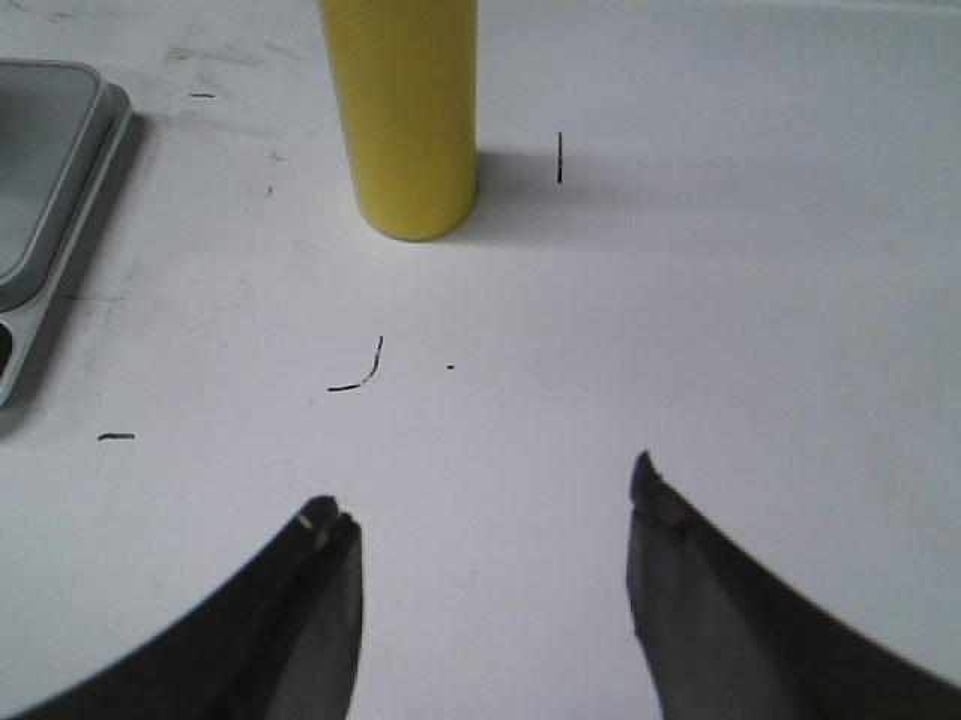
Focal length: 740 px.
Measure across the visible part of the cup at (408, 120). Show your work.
True size ≈ 5.8 cm
Opposite edges: (341, 120), (473, 120)
Size in the image = 473 - 341 = 132 px
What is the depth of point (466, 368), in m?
0.343
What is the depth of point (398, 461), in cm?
31.9
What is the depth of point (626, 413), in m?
0.331
